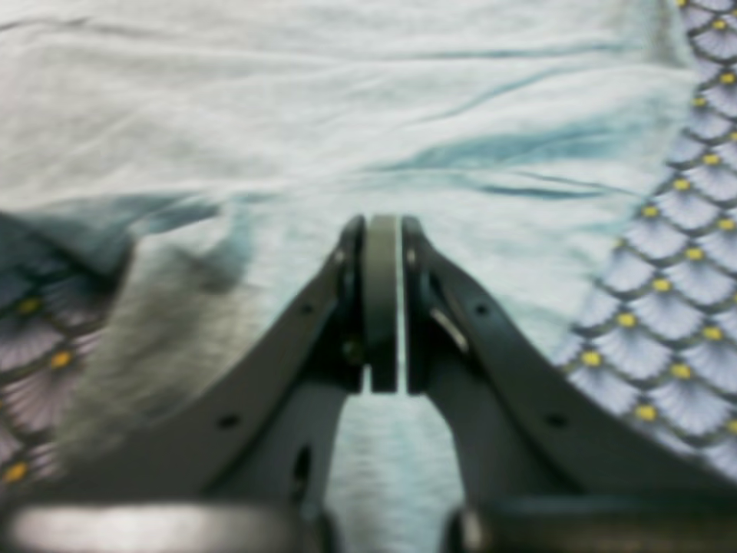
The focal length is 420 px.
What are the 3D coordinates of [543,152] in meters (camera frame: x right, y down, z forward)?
(0.089, -0.063, 0.208)

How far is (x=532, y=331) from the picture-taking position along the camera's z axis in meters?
0.18

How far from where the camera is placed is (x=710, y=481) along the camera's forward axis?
0.149ft

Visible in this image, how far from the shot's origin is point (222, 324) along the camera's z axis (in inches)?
6.84

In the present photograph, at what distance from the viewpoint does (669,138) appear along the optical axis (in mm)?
215

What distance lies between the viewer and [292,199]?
0.641ft

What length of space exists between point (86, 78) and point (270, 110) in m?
0.10

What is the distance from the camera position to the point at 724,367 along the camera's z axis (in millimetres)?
175

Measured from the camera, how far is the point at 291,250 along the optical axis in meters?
0.19

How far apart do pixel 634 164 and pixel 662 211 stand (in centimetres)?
2.8

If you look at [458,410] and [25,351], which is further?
[25,351]

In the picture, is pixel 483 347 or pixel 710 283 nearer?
pixel 483 347

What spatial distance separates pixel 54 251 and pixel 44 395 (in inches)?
2.32

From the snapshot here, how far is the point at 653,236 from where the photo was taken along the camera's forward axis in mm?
200

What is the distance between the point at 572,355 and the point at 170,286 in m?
0.17

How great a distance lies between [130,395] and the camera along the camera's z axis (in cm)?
16.4

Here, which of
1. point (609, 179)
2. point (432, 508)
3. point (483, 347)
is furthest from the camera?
point (609, 179)

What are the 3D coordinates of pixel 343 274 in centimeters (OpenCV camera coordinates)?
(-0.5, 0.0, 9.3)

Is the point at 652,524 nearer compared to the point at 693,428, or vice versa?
the point at 652,524

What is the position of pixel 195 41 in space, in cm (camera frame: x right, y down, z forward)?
(-9.3, -12.7, 23.5)

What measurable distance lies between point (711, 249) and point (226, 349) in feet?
0.76

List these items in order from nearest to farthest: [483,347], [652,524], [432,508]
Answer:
[652,524] → [483,347] → [432,508]

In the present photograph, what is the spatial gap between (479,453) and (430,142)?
0.536 feet
